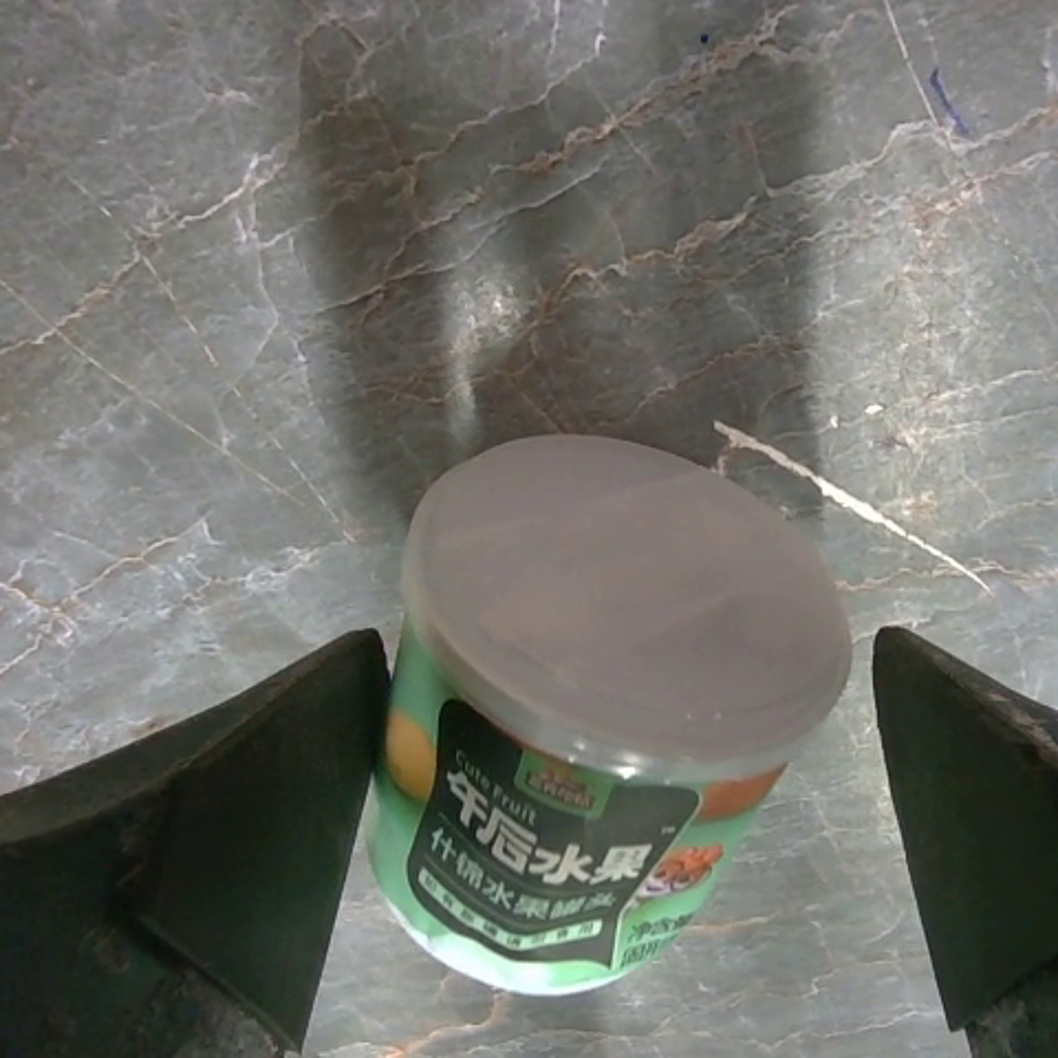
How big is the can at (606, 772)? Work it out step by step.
True size ~ 9.1 cm
Opposite edges: (578, 991), (648, 449)
Apparent size = sqrt((648 - 578)**2 + (991 - 449)**2) = 547 px
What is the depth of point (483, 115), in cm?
12.7
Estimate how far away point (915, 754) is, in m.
0.12
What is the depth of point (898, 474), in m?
0.16
